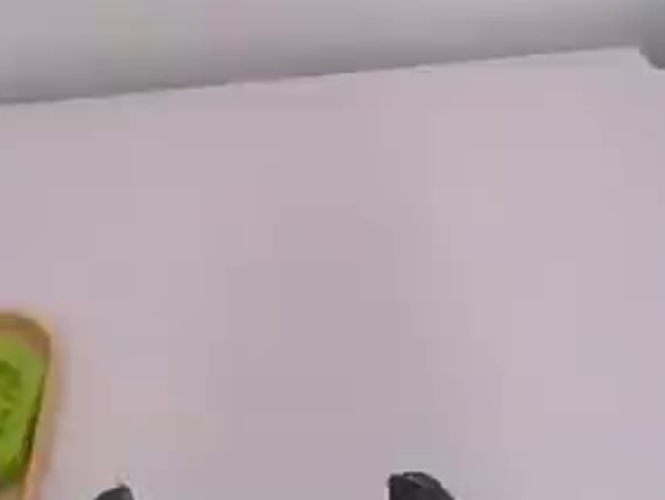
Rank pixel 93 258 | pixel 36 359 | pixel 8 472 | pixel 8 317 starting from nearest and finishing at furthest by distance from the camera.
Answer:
1. pixel 8 472
2. pixel 36 359
3. pixel 8 317
4. pixel 93 258

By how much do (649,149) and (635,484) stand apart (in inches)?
8.18

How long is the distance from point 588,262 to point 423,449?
0.423ft

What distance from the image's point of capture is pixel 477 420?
0.374 metres

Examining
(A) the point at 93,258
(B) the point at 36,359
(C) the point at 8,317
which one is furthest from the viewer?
(A) the point at 93,258

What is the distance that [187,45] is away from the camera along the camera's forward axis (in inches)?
22.45

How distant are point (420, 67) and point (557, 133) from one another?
0.328ft

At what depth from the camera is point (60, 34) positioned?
0.557 metres

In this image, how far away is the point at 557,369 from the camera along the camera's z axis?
0.390 meters

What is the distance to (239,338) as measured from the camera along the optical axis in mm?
409

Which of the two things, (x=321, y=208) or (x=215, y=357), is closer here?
(x=215, y=357)

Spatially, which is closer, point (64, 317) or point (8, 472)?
point (8, 472)

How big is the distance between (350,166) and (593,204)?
0.410ft

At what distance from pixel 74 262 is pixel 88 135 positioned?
110mm

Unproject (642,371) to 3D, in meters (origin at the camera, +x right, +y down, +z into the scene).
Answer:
(0.125, 0.049, 0.387)

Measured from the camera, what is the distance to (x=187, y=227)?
0.465 m

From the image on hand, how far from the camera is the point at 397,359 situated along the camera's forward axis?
15.66 inches

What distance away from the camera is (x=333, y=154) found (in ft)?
1.653

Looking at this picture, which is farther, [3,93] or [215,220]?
[3,93]

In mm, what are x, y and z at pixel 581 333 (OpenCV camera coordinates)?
(105, 35, 404)

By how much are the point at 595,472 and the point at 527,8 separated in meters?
0.320

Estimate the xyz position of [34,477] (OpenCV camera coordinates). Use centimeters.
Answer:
(-11.4, 8.7, 35.0)

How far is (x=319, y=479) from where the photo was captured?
1.169 feet
